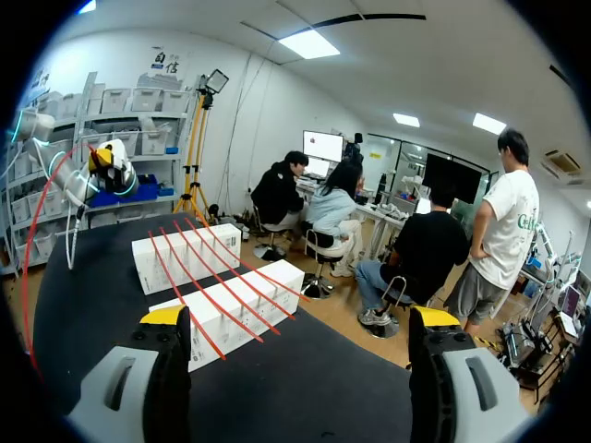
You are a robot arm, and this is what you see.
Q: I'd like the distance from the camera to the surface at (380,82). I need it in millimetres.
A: 2313 mm
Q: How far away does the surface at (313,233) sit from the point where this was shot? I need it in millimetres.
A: 1362 mm
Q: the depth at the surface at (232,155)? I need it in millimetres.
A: 2570 mm
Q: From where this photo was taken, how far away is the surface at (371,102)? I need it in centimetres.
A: 337.5 cm
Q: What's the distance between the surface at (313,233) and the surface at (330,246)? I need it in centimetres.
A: 15.2 cm
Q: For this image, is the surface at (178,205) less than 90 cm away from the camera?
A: No
